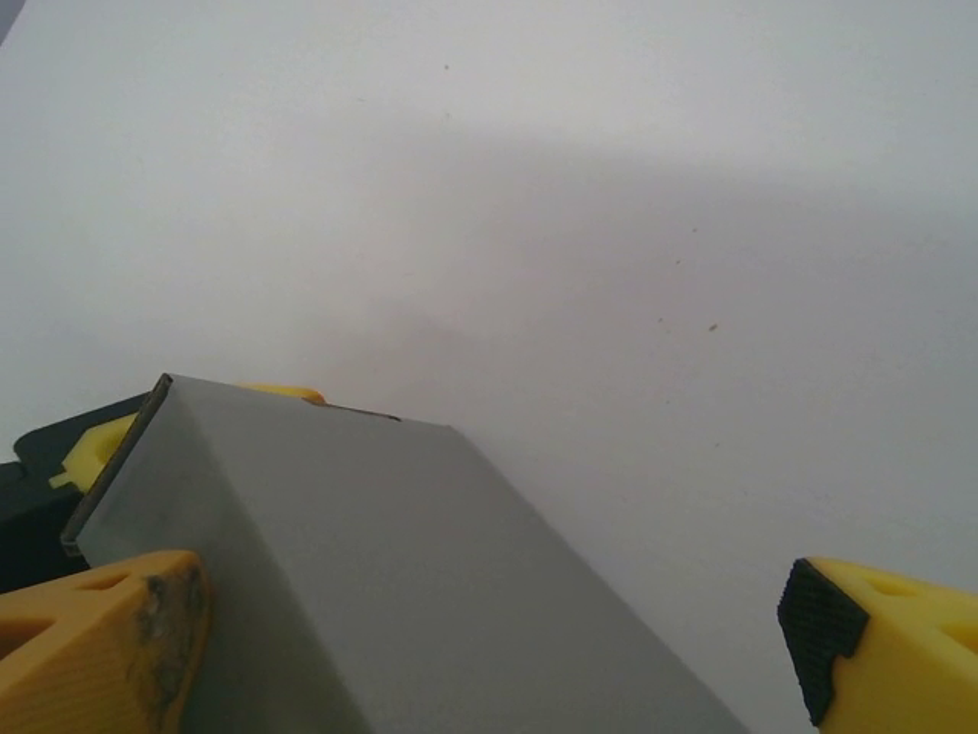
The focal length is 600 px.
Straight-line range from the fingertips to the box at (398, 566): 2.2 centimeters.
